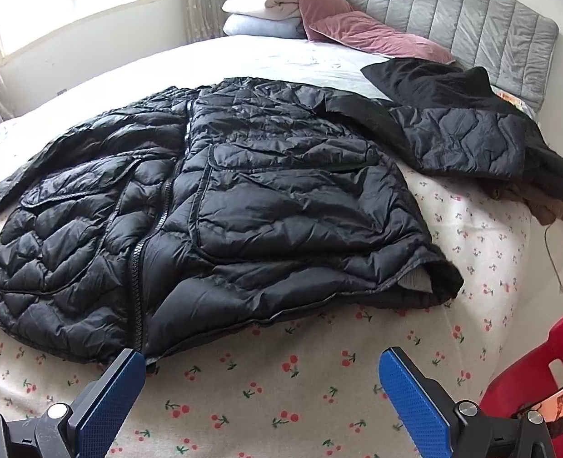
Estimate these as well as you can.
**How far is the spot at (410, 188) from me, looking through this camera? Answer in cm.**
39.9 cm

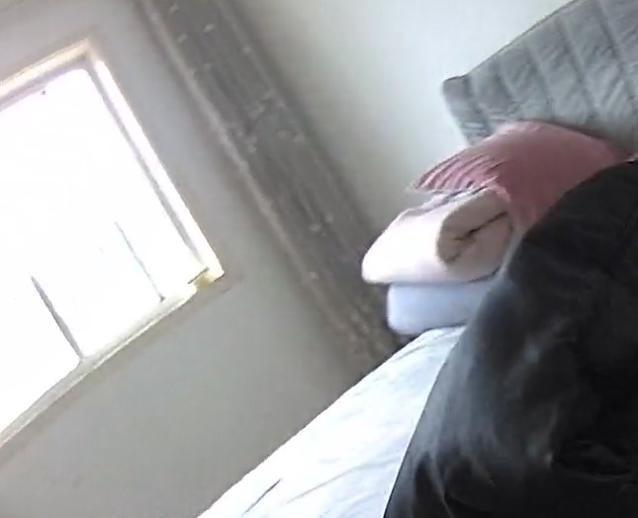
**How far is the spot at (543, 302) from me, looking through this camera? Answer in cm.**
7.5 cm

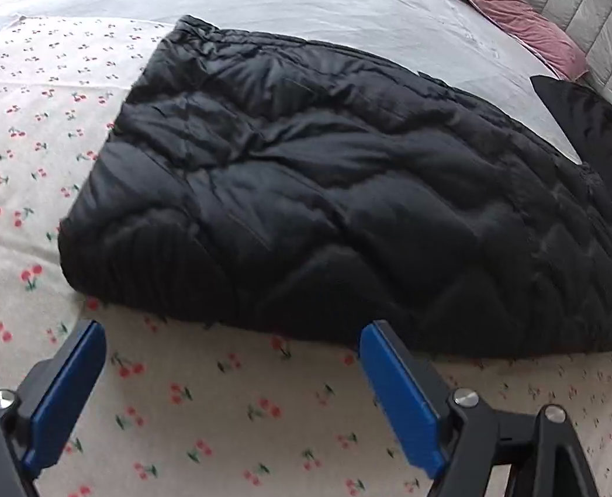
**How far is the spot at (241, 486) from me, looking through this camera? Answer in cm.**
16.4 cm

